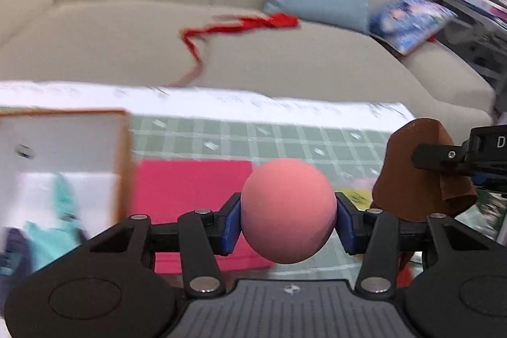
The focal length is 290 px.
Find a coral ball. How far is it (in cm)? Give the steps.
Location: (289, 205)
Endpoints: (241, 211), (336, 211)
Size in the image = 336 − 241 = 95 px
Physical size ≈ 4.0 cm
Distance = focal length × physical size ÷ size in the image = 290 × 4.0 ÷ 95 = 12.2 cm
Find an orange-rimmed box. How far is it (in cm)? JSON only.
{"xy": [56, 148], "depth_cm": 29.5}
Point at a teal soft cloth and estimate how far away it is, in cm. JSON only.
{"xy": [54, 237], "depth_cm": 21.8}
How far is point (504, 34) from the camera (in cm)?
89.6
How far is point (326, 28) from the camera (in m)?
1.025
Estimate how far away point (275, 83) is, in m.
0.665
